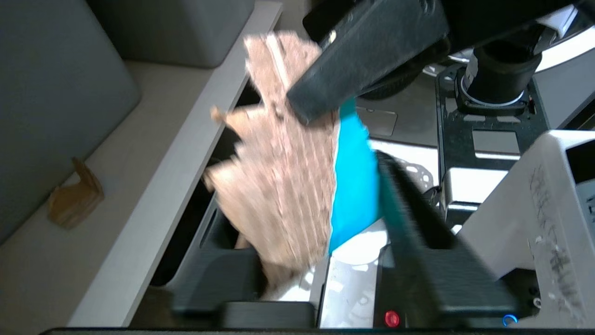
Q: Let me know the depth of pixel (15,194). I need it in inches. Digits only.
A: 16.2
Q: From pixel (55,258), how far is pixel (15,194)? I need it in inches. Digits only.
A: 4.0
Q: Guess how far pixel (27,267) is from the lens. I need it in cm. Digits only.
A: 41.7
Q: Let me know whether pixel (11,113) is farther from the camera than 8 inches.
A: yes
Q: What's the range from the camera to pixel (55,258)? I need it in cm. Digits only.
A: 42.1
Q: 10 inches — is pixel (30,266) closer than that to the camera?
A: no
